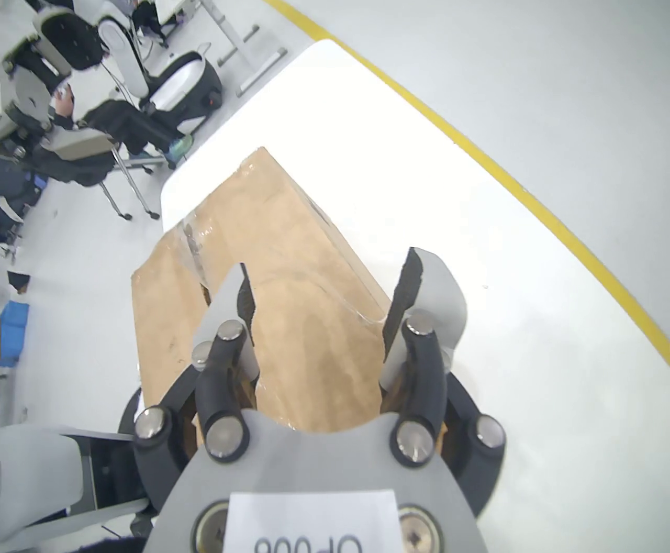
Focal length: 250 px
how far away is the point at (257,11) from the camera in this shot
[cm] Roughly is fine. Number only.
216
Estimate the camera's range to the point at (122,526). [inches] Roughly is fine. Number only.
50
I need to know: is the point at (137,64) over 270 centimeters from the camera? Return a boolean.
False
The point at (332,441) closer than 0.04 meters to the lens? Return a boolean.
False
